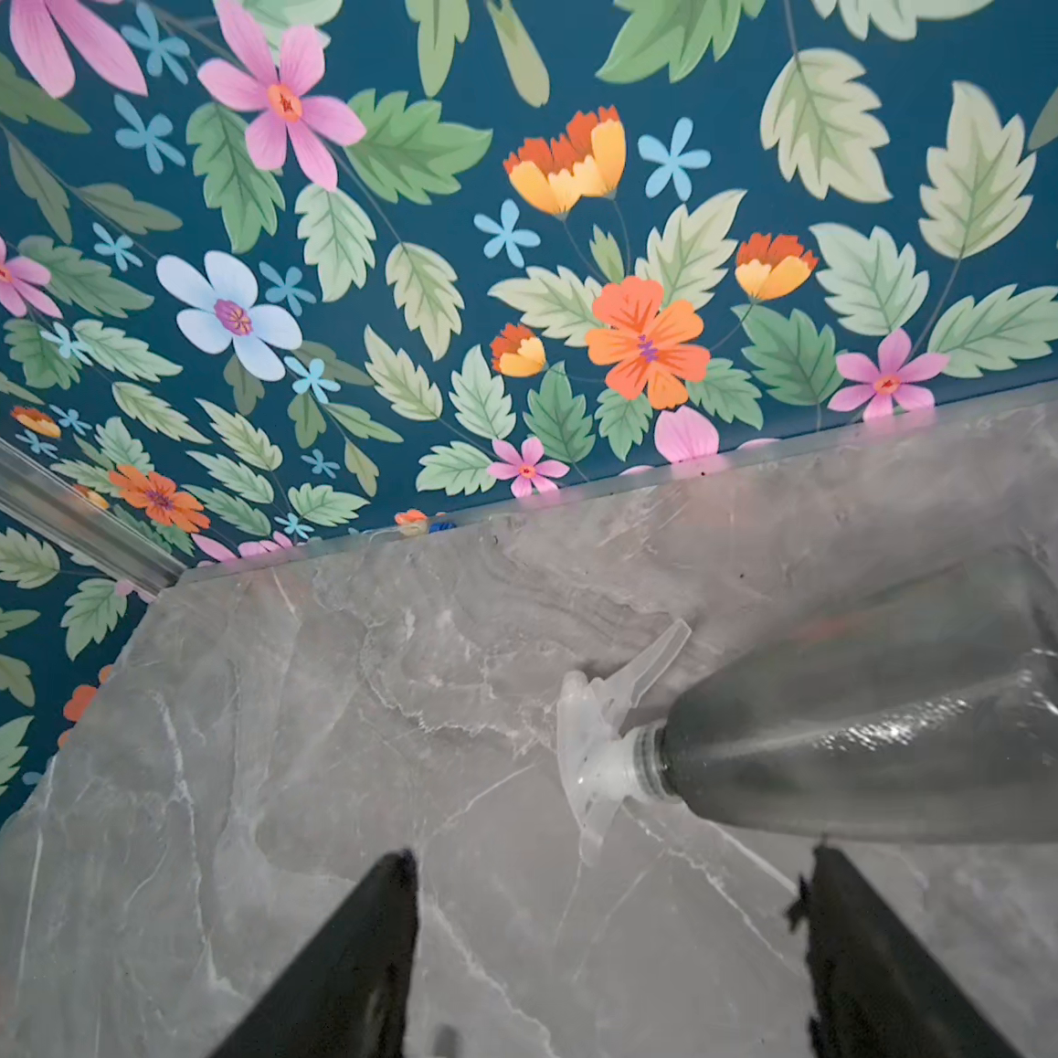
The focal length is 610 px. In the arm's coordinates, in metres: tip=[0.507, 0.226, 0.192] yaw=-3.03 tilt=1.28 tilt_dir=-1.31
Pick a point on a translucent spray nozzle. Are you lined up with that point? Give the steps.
Translucent spray nozzle: at (597, 767)
Going straight down, the gripper lands at: (824, 1047)
Gap right in the picture ~ -0.080 m
Gap up in the picture ~ 0.105 m
Picture right, in the arm's axes = (cos(yaw), sin(yaw)) = (cos(-3.03), sin(-3.03)) = (-0.994, -0.111)
Picture up, in the arm's axes = (-sin(yaw), cos(yaw)) = (0.111, -0.994)
Move = gap right * picture right + gap up * picture up = -0.080 * (-0.994, -0.111) + 0.105 * (0.111, -0.994) = (0.091, -0.095) m
Target = tip + move = (0.507, 0.226) + (0.091, -0.095) = (0.598, 0.131) m
Length of the move = sqrt(0.091**2 + (-0.095)**2) = 0.132 m
Lined up (within 0.02 m)? 0.132 >= 0.02, so no
